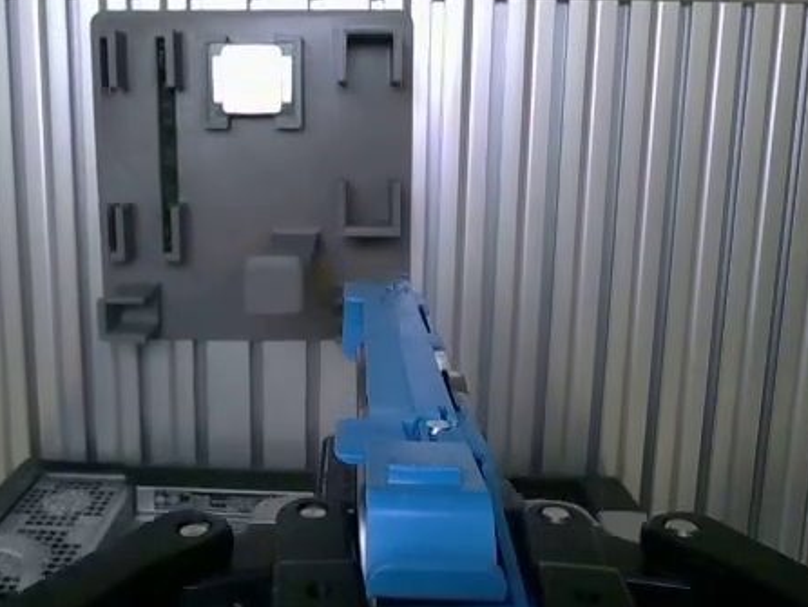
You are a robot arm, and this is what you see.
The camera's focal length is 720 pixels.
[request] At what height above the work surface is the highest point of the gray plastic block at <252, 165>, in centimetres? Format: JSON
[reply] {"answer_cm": 14.0}
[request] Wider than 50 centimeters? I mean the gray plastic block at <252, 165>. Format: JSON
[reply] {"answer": false}
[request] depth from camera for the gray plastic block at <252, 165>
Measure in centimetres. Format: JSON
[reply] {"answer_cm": 46.8}
